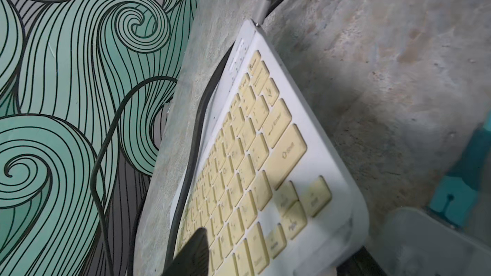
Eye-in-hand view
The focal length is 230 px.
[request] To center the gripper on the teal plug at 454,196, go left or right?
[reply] right
